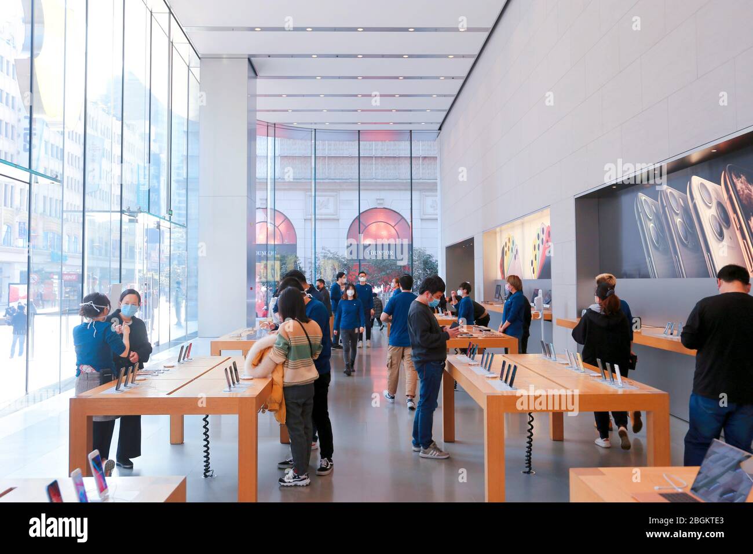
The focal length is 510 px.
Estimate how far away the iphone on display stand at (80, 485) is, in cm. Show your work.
Edges: (74, 470), (84, 502)
Actual size ≈ 12.1 cm
Apparent size = √((84 - 74)² + (502 - 470)²) = 34 px
Depth = focal length × actual size / apparent size = 510 × 12.1 / 34 = 181.5 cm
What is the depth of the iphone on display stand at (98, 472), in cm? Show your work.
Edges: (93, 450), (107, 498)
Actual size ≈ 19.0 cm
Apparent size = √((107 - 93)² + (498 - 450)²) = 50 px
Depth = focal length × actual size / apparent size = 510 × 19.0 / 50 = 193.8 cm
